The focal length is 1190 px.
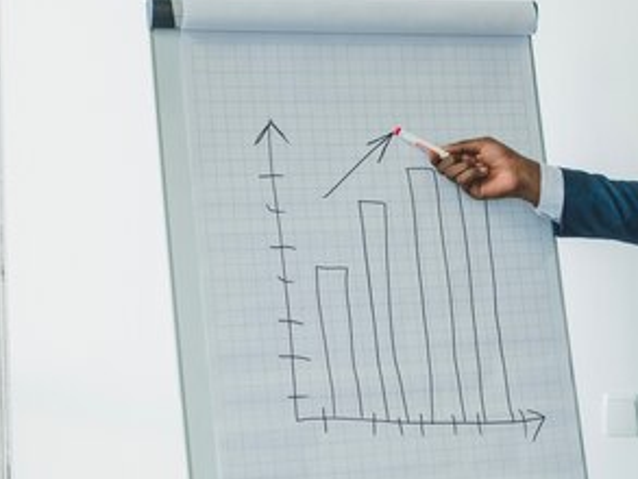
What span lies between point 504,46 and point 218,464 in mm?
768

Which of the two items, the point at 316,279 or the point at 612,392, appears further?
the point at 612,392

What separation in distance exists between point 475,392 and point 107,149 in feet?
3.18

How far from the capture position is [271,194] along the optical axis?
1.70 meters

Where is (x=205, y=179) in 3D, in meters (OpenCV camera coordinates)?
(-0.16, -0.08, 1.69)

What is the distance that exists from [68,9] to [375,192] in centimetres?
89

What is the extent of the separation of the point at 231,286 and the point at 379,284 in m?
0.21

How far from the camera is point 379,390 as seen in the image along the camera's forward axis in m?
1.68

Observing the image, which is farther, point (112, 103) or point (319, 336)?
point (112, 103)

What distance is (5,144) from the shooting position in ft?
7.66

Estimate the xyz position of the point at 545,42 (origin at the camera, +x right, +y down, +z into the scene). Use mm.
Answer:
(428, -373, 2222)

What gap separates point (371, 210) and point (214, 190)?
0.74 ft

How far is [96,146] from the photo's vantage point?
7.63ft

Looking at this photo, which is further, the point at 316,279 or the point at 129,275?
the point at 129,275

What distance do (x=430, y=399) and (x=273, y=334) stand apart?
243 mm

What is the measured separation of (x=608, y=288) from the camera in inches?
88.0

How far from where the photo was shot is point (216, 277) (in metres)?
1.67

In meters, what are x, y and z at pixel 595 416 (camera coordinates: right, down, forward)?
(0.53, 0.34, 2.25)

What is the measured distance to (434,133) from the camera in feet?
5.86

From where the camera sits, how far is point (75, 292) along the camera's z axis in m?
2.35

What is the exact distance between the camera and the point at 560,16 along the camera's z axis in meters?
2.22
